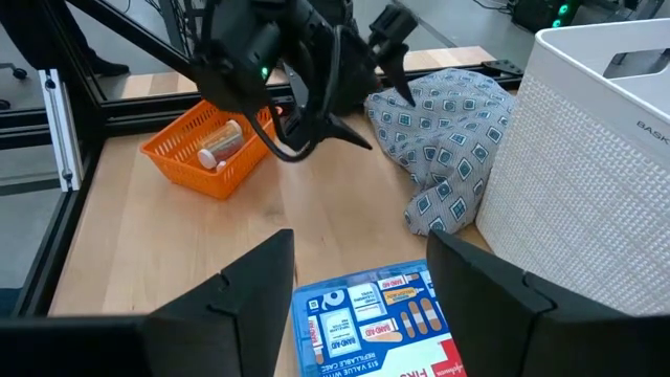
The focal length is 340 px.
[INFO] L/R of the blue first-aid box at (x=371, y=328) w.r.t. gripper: Right.
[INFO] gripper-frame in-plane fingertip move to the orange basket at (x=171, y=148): 21.9 cm to the left and 4.8 cm down.
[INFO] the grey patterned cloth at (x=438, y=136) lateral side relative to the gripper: Right.
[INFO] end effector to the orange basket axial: 32.6 cm.
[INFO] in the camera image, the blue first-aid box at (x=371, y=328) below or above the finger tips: Below.
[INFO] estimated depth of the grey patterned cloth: 39.5 cm.
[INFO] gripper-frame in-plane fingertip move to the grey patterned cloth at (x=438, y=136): 11.1 cm to the right and 2.7 cm down.
